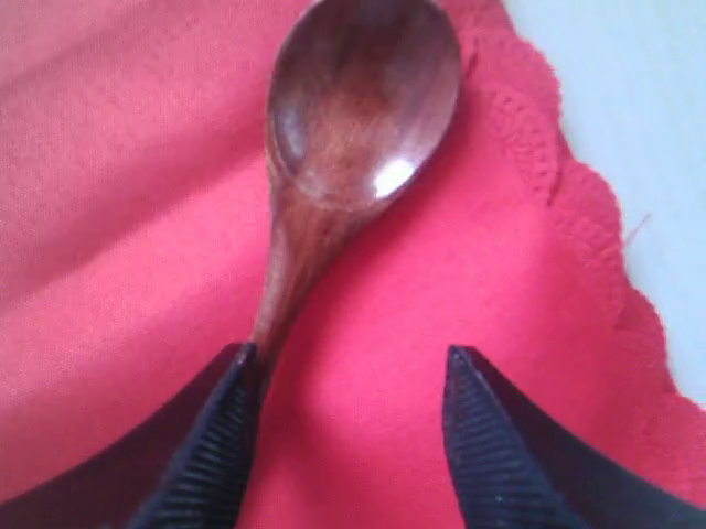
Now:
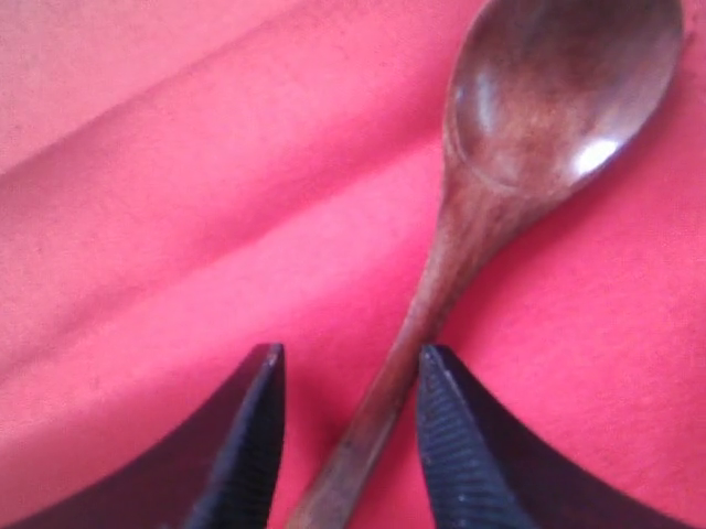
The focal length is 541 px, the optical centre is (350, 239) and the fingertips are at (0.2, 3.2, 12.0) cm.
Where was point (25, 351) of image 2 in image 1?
out of view
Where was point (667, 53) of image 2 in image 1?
[453, 74]
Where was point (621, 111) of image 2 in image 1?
[423, 127]
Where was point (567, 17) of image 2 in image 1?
[365, 44]
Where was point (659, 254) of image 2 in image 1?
[468, 252]
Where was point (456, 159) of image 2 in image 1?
[281, 178]
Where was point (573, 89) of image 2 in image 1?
[381, 109]
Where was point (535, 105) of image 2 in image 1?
[350, 125]
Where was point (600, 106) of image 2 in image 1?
[406, 123]
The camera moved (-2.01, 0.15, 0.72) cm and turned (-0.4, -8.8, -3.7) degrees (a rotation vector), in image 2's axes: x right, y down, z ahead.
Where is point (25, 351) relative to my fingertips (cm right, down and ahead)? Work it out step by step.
In image 1: out of view, so can't triangulate
Estimated depth ≈ 13.8 cm
Right of the camera = (x - centre x) · depth / focal length = (25 - 350) · 13.8 / 541 = -8.3 cm
Down from the camera = (y - centre y) · depth / focal length = (351 - 239) · 13.8 / 541 = 2.9 cm
From the fingertips = (right, down, depth) - fingertips = (-8.3, 2.9, 13.8) - (0.2, 3.2, 12.0) = (-8.5, -0.3, 1.8) cm
If I closed now, would that point be between the fingertips? no
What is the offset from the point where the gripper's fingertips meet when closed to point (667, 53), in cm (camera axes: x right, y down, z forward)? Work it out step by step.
In image 1: (453, 74)
Lens distortion: small
Corrected for the turn = (453, 74) rotated by (0.4, 8.8, 3.7) degrees = (554, 73)
Disparity in x = 554 - 667 = -113 px
Pixels from centre = 554 - 350 = 204 px
Depth = (focal length · move right - pixels from centre · move ahead) / disparity = (541 · (-2.01) - 204 · 0.72) / (-113) = (-1087.41 - 146.88) / (-113) = -1234.29 / (-113) = 10.9 cm
Right of the camera = (x - centre x) · depth / focal length = (667 - 350) · 10.9 / 541 = 6.4 cm
Down from the camera = (y - centre y) · depth / focal length = (53 - 239) · 10.9 / 541 = -3.7 cm
From the fingertips = (right, down, depth) - fingertips = (6.4, -3.7, 10.9) - (0.2, 3.2, 12.0) = (6.2, -6.9, -1.1) cm
If I closed now, would that point be between the fingertips? no
